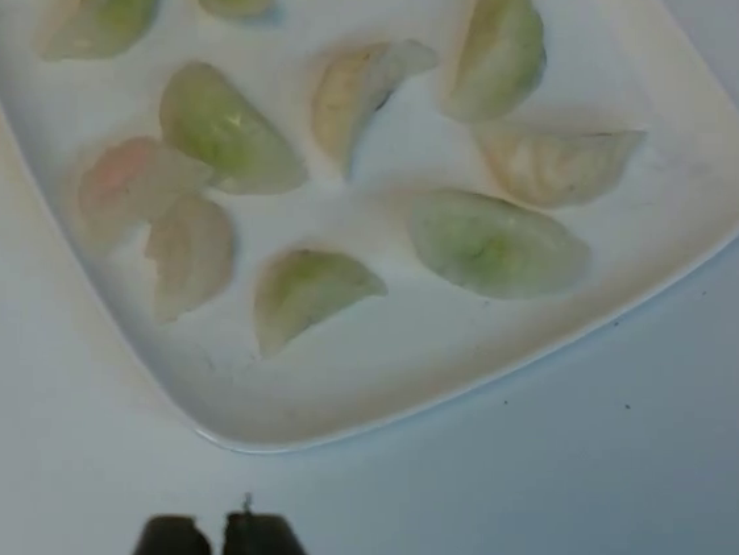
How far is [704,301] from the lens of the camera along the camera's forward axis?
0.438 m

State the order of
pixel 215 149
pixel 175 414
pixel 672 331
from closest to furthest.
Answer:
1. pixel 175 414
2. pixel 215 149
3. pixel 672 331

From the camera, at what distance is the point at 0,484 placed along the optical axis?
358mm

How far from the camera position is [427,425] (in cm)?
39.8

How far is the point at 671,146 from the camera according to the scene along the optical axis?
1.473 ft

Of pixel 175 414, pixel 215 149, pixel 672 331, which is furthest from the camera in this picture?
pixel 672 331

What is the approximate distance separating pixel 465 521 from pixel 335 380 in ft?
0.201

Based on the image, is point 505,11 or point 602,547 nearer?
point 602,547

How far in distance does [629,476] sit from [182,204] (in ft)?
0.566

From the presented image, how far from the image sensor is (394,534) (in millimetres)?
383

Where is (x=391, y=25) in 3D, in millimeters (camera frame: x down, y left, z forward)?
(-92, -8, 444)

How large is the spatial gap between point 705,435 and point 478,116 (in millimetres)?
133

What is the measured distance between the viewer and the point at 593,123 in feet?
1.469

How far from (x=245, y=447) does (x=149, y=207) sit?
85 millimetres

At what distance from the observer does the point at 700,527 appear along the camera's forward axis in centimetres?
40.9

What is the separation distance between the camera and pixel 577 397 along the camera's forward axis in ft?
1.359

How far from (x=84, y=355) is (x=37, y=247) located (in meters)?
0.041

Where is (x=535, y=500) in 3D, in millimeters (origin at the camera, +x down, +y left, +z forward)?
(73, -53, 398)

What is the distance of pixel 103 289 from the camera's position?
0.376 meters

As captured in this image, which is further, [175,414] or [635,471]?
[635,471]

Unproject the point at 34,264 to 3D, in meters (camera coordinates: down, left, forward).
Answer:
(-0.005, 0.111, 0.385)

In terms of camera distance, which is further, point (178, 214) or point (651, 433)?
point (651, 433)

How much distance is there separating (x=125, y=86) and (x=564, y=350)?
6.94 inches
